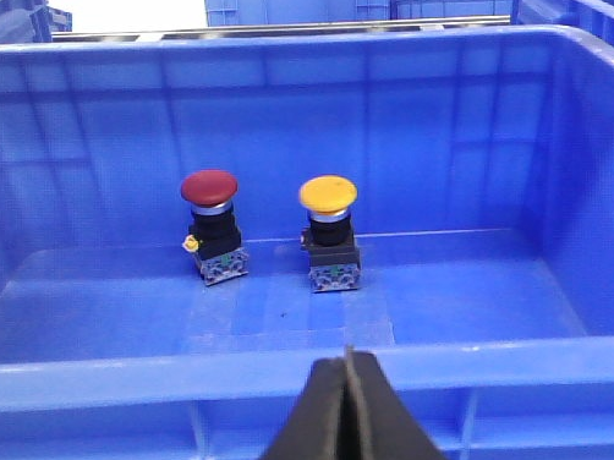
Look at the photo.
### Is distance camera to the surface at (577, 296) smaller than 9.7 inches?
No.

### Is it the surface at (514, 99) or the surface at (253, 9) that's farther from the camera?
The surface at (253, 9).

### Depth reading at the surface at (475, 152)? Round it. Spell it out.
Seventeen inches.

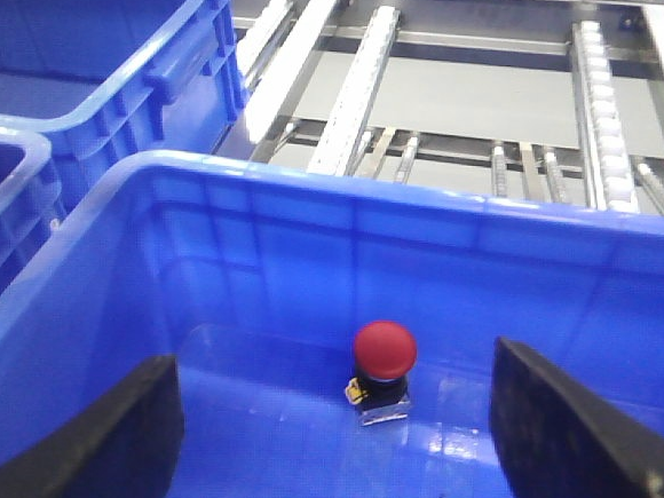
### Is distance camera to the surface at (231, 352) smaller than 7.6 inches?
No.

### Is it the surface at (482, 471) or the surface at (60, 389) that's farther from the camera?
The surface at (482, 471).

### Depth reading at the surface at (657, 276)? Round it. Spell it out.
Twelve inches.

